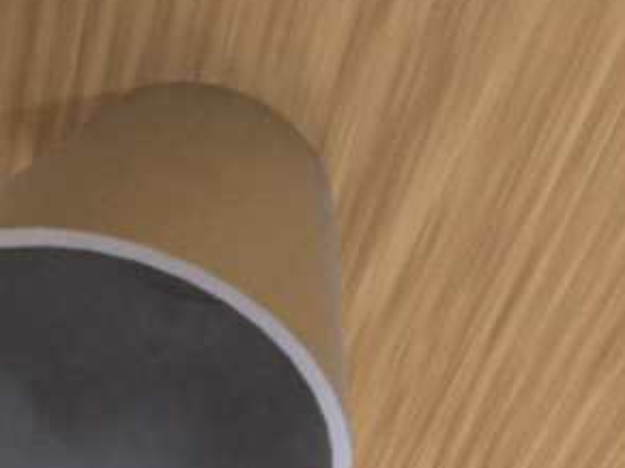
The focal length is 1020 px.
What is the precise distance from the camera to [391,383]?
0.846 ft

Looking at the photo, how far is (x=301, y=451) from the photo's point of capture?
195 millimetres

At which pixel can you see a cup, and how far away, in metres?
(121,348), 0.233 metres

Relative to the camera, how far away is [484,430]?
0.861 ft

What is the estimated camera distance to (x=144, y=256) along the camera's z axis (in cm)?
14.9

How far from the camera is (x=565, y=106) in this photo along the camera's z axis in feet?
0.68

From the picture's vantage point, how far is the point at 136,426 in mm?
221

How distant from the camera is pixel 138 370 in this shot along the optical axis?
23.1 centimetres
